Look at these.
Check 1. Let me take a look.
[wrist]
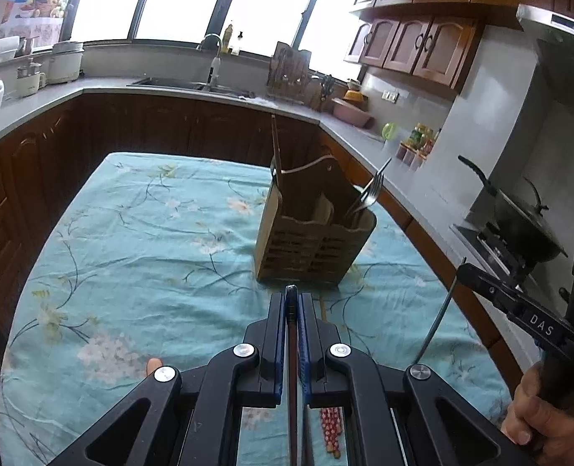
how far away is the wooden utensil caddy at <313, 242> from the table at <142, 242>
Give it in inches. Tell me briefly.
Roughly 10.3 inches in a straight line.
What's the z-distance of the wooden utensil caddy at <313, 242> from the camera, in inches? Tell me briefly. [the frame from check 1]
13.8 inches or so.
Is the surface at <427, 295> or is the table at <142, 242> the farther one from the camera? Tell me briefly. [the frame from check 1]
I think the surface at <427, 295>.
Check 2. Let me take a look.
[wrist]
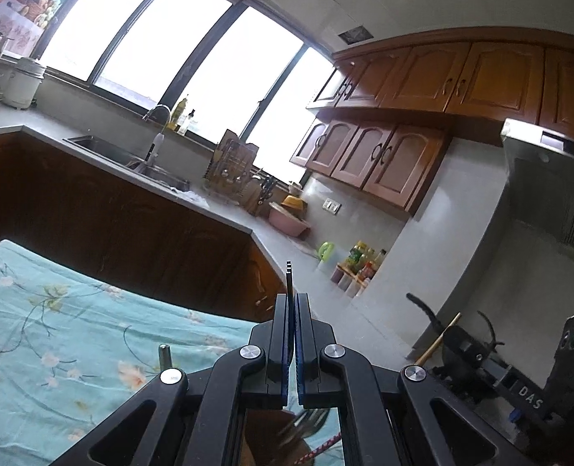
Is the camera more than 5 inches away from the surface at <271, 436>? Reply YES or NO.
YES
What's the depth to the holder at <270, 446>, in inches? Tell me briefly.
I'd estimate 8.2 inches.
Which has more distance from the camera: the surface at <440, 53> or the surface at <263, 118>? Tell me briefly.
My answer is the surface at <263, 118>.
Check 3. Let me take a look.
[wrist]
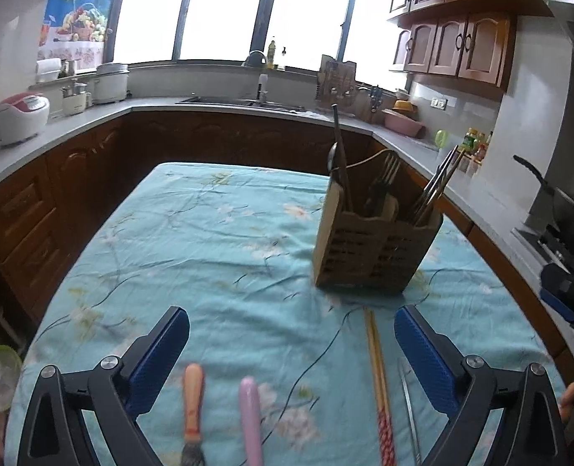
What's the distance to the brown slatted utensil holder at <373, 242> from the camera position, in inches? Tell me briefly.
I'd estimate 12.0 inches.
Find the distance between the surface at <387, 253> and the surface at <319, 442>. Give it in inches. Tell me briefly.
That's roughly 9.4 inches.
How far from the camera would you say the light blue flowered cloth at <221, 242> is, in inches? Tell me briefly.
15.2 inches.
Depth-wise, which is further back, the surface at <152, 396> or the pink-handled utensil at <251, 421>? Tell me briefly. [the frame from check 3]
The pink-handled utensil at <251, 421>, it's more distant.
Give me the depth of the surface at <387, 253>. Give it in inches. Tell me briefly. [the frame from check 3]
Around 12.5 inches.
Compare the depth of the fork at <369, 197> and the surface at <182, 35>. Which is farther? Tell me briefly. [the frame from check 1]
The surface at <182, 35> lies farther out.
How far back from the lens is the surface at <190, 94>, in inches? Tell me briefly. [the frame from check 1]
It's roughly 45.0 inches from the lens.
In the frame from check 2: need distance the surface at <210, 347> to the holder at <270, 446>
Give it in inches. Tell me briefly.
Approximately 11.0 inches.
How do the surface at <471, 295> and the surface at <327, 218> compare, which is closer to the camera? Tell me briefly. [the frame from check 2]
The surface at <471, 295> is the nearer one.
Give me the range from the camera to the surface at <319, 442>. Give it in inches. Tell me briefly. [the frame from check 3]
It's 6.8 inches away.
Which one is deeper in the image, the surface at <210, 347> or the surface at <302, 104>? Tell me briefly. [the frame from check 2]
I'd go with the surface at <302, 104>.
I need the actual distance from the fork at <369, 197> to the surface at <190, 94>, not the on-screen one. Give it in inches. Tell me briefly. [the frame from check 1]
I'd say 47.3 inches.
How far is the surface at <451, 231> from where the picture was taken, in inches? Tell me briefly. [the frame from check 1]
Estimated at 26.3 inches.
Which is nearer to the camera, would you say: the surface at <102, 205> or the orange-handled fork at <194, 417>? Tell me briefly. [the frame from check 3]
Closer: the orange-handled fork at <194, 417>
